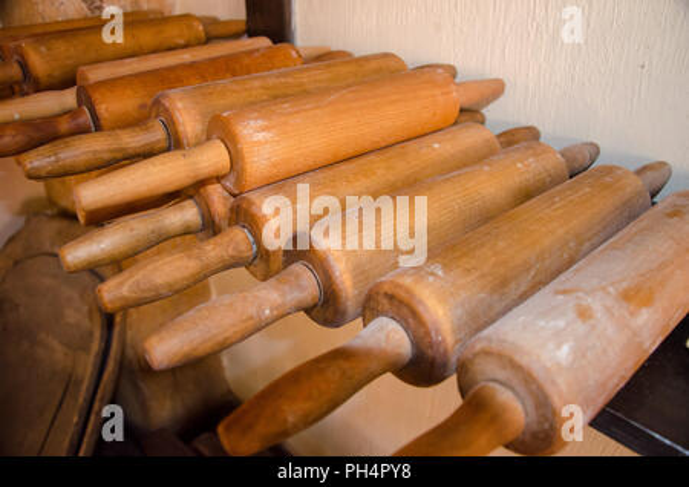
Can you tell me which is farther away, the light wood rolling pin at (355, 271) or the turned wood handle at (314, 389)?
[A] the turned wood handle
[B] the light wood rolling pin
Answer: B
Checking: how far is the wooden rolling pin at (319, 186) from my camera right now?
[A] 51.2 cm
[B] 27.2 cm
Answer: A
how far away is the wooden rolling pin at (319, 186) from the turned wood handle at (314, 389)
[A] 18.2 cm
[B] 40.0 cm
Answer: A
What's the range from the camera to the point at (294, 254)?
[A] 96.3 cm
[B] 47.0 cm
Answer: B
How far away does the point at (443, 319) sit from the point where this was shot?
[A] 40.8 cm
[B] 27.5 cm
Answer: A
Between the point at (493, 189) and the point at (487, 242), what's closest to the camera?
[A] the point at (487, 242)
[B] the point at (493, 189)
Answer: A
